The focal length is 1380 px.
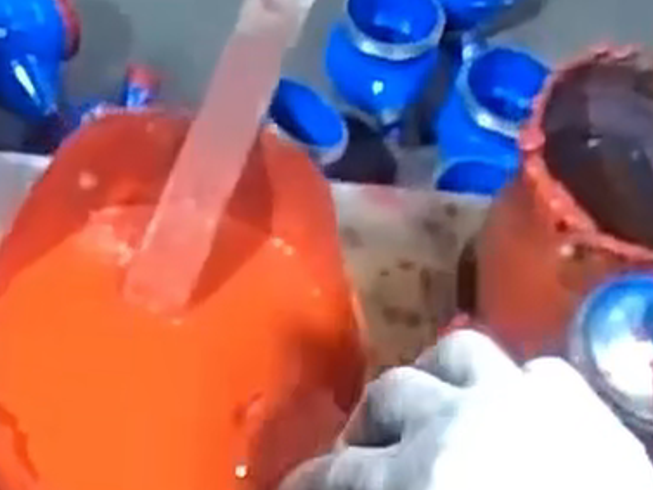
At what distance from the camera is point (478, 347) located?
446mm

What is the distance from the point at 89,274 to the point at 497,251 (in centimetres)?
21.4

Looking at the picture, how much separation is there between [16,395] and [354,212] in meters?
0.242

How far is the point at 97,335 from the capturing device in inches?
21.46

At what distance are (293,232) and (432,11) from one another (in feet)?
1.654

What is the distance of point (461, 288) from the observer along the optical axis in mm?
694

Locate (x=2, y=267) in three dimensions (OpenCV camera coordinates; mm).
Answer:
(-127, 9, 535)

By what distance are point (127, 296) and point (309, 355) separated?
0.078 m

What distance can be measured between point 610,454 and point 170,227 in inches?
7.91

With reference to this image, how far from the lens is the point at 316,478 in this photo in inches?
17.09

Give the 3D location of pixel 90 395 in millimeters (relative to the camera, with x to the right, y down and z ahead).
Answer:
(-94, 60, 545)

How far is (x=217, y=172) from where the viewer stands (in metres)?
0.544

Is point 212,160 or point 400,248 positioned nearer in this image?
point 212,160

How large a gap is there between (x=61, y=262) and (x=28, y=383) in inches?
1.95

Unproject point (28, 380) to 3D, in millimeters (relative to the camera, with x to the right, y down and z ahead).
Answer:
(-117, 53, 536)

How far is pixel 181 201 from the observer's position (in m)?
0.545

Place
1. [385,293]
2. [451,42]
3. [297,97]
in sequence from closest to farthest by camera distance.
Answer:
[385,293] → [297,97] → [451,42]

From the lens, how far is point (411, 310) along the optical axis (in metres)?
0.680

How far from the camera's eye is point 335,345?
0.565 meters

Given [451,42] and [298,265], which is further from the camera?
[451,42]

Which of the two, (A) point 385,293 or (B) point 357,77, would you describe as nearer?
(A) point 385,293

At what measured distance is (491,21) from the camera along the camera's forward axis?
1105mm

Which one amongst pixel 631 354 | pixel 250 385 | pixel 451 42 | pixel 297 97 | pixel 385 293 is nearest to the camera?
pixel 631 354
